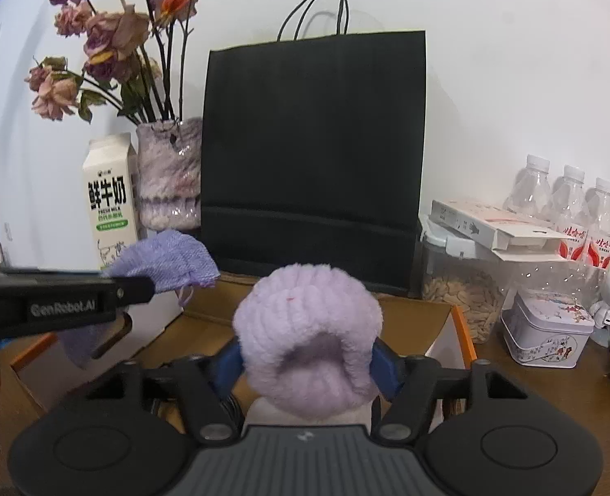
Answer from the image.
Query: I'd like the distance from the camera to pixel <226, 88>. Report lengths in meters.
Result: About 0.306 m.
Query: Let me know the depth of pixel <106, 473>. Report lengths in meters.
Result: That's 0.034 m.
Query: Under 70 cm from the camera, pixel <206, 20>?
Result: Yep
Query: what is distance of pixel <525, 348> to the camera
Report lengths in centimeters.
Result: That's 25.0 cm.
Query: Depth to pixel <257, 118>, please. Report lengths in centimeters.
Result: 30.5 cm.
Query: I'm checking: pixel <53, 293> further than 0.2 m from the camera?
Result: Nope
